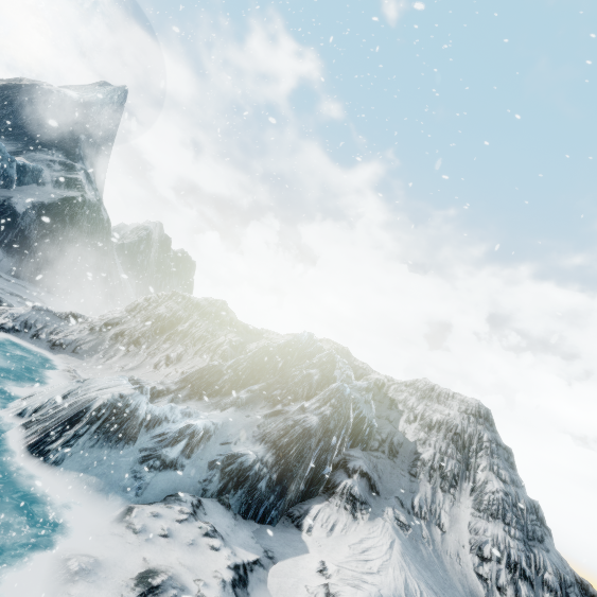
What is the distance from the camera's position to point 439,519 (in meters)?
9.32

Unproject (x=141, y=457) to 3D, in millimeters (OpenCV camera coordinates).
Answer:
(-3206, 3258, 6791)

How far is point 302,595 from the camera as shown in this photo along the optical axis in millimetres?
5577

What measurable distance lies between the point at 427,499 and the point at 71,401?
376 inches

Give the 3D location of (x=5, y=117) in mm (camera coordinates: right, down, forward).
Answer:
(-36609, -22572, 41341)

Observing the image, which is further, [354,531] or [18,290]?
[18,290]

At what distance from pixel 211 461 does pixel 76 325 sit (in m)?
10.5

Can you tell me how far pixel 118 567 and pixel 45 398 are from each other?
14.5ft

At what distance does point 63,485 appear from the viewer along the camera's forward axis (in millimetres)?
5459

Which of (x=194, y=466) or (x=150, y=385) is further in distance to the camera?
(x=150, y=385)

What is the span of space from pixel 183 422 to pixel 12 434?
326 cm

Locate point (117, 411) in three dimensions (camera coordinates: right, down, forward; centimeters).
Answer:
(-365, 229, 668)

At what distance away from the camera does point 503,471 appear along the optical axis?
10.8m

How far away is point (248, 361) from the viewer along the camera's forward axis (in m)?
12.2

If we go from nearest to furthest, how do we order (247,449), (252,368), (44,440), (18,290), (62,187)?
(44,440), (247,449), (252,368), (18,290), (62,187)

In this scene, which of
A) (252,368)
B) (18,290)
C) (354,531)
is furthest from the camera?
(18,290)

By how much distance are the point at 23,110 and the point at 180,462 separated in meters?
56.7

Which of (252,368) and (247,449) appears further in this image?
(252,368)

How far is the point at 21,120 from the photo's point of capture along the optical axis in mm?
42809

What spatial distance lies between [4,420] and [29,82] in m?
62.4

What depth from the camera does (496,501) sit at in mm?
9663

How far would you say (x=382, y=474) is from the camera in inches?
394

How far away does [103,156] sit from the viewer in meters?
54.9
